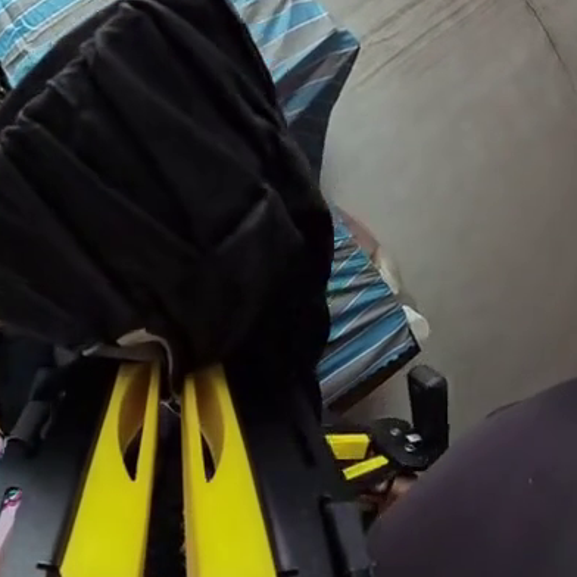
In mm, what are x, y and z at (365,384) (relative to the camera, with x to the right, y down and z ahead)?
(331, 385, 1711)

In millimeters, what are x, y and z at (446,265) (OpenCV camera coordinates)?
(986, -153, 2562)

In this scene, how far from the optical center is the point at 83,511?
61 millimetres

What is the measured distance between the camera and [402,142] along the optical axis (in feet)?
7.759

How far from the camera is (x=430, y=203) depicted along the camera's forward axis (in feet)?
8.077

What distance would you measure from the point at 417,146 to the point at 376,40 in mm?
643

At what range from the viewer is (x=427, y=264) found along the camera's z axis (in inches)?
99.81

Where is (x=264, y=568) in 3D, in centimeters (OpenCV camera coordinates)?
(-0.1, 4.7, 6.1)

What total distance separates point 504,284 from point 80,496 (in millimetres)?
3006

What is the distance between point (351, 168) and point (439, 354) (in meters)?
1.279

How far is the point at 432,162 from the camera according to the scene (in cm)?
241.8

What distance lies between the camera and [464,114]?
2.402 metres

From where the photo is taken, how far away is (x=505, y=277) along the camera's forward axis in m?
2.665

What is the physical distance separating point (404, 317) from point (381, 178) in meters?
0.970

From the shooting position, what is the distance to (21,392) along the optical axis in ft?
1.354

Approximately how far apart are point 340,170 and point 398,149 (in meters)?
0.372

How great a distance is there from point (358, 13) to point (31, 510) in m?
2.720

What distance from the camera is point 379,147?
2350 millimetres
